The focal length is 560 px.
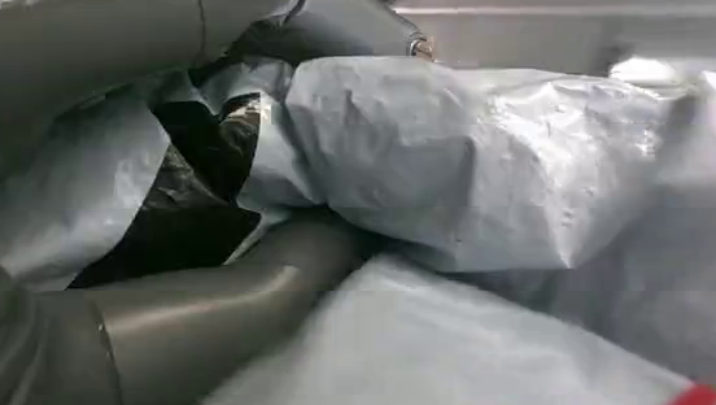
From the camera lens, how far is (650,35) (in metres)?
2.205

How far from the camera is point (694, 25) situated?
6.868 feet

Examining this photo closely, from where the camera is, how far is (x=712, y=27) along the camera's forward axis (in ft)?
6.733

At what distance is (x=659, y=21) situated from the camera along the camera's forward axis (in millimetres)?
2167
